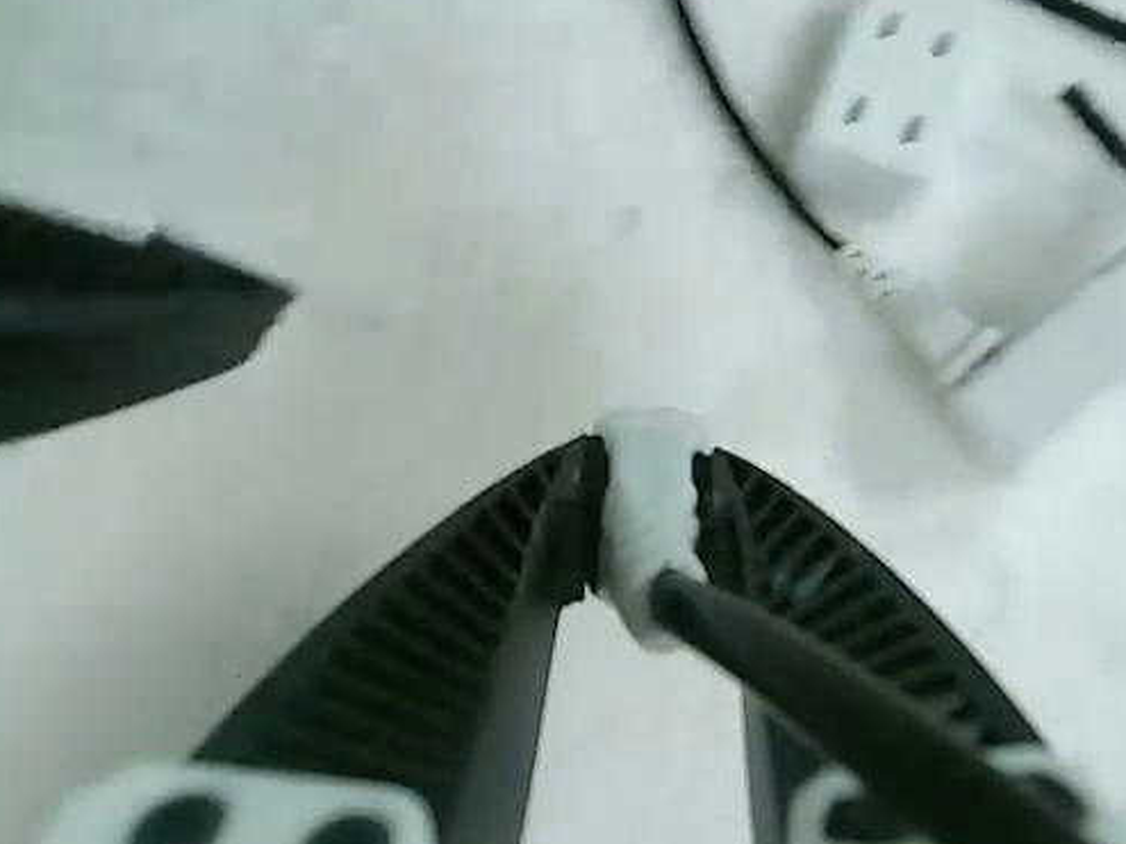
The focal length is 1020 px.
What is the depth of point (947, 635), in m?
0.098
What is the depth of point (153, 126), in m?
0.210
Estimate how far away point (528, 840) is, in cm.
17.7
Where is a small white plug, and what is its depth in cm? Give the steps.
Position in the image: (644, 538)
Edges: (600, 530), (698, 529)
Size in pixels = sqrt((698 - 600)**2 + (530 - 529)**2) = 98 px
Real size ~ 1.2 cm
Distance = focal length * real size / size in pixels = 1020 * 1.2 / 98 = 12.5 cm
